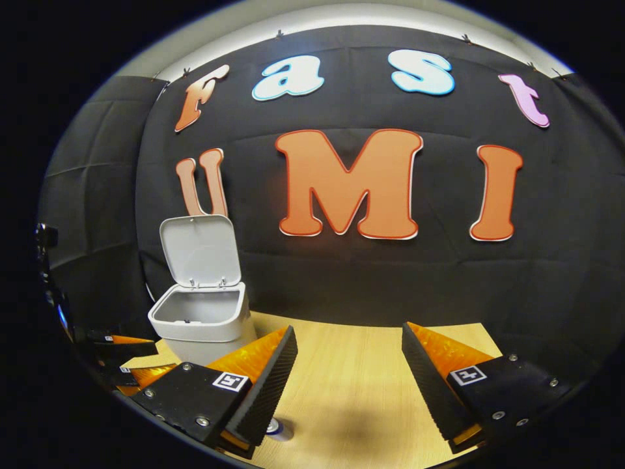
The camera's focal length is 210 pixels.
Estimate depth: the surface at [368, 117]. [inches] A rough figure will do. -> ~17 inches
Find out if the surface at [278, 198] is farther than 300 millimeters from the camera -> yes
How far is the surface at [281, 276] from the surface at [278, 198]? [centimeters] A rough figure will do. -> ~25 centimeters
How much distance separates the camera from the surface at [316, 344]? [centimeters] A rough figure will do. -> ~56 centimeters
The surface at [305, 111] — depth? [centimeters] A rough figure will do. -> ~45 centimeters
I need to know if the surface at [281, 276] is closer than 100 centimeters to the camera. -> yes
